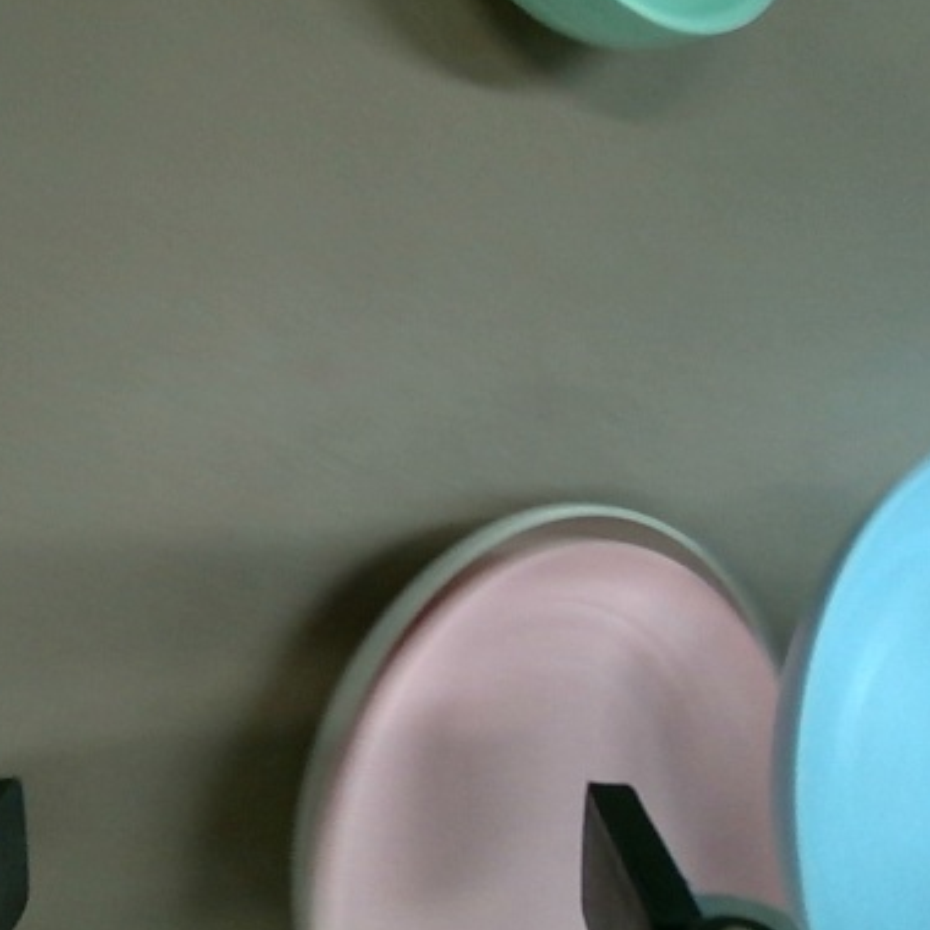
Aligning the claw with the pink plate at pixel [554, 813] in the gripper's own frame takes 2.8 inches right and 2.1 inches down.
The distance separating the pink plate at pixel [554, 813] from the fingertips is 6.2 inches.
